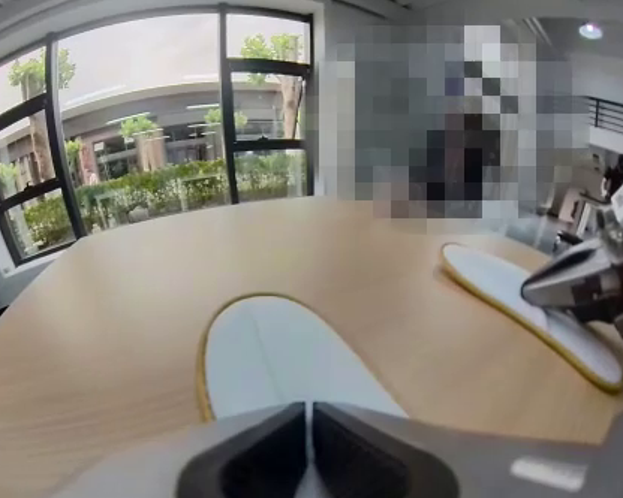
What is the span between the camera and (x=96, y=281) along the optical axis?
0.24 meters

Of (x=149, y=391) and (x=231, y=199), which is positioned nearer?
(x=149, y=391)

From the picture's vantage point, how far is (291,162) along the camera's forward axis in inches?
95.38

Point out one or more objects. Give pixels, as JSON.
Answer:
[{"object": "slipper", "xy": [259, 352]}]

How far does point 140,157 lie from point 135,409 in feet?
7.88

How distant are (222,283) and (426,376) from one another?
0.696ft

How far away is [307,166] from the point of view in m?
2.48

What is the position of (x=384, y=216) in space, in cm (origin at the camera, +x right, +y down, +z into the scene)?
(17.1, -8.0, 53.0)

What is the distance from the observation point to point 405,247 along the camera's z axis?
347 millimetres

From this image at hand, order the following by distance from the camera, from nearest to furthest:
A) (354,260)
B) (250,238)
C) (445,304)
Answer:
(445,304) → (354,260) → (250,238)

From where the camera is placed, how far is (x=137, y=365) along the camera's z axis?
12.0 cm

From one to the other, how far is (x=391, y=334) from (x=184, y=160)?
236.6 centimetres

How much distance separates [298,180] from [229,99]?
108.0 cm

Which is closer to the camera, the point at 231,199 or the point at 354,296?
the point at 354,296

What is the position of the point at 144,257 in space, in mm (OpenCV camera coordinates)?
(-264, 5, 306)

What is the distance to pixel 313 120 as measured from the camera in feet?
7.45

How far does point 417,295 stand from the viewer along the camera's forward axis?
0.21 metres

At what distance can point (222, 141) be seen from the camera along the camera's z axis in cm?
199.7
